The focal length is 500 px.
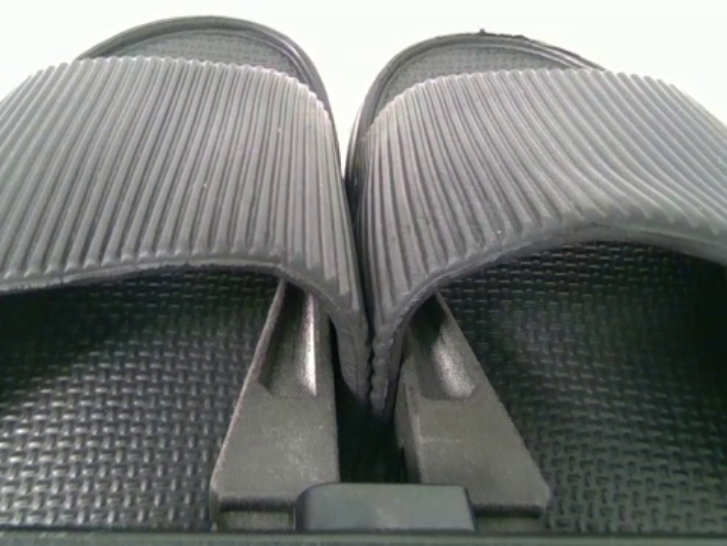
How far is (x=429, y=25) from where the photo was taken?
1.030ft

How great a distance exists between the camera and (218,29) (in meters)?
0.144

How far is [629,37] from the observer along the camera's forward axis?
1.037 ft

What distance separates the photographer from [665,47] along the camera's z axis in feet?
1.027

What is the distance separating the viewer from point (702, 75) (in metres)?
0.304

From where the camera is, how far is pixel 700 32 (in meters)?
0.319

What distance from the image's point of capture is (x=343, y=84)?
29.1cm
